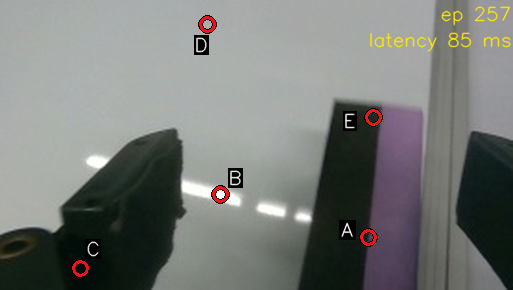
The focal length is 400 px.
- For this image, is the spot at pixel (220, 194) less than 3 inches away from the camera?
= No.
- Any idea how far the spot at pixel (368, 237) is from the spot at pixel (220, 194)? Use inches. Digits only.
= 3.2
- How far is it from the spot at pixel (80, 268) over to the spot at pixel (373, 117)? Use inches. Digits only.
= 3.6
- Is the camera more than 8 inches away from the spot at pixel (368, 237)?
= No.
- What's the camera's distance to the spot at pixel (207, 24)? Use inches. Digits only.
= 9.0
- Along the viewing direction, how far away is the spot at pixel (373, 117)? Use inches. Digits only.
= 4.9
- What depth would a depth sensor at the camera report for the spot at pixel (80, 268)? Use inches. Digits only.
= 2.7
